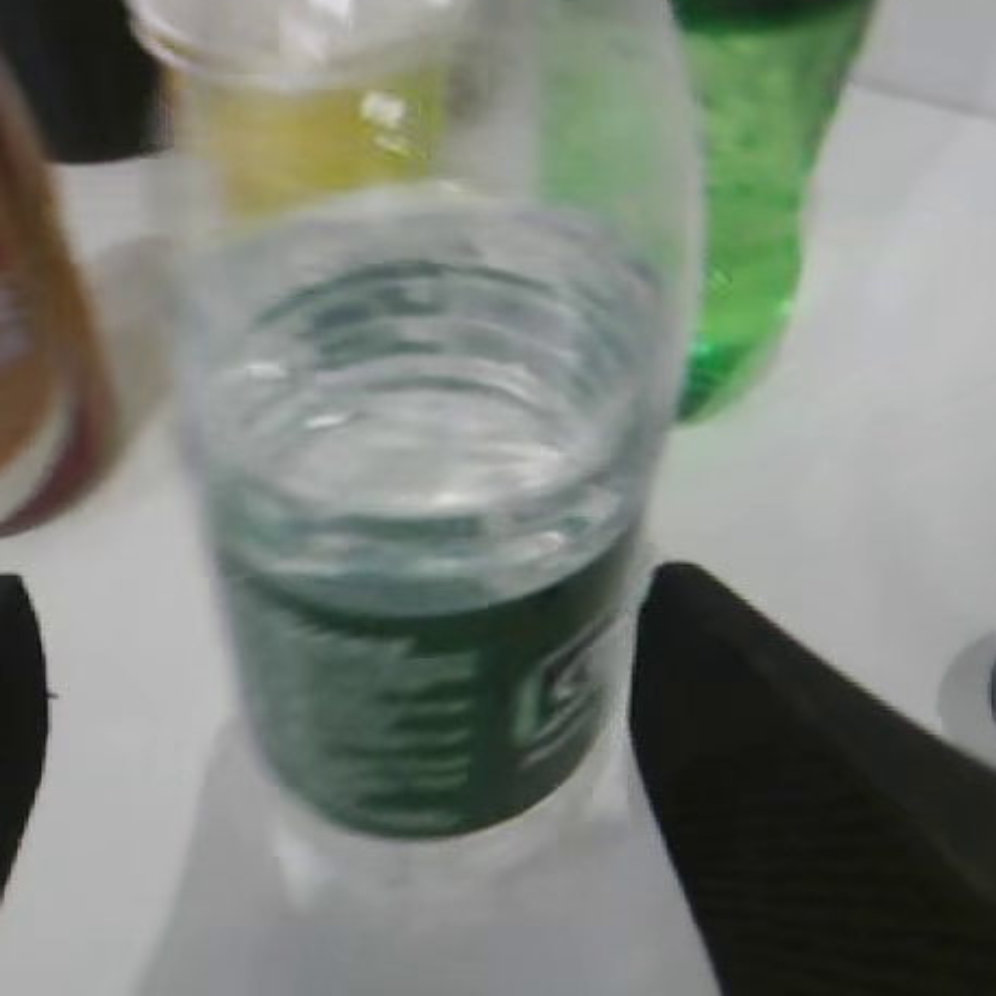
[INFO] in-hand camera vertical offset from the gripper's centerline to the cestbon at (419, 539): up by 0.020 m
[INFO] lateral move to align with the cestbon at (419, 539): right by 0.007 m
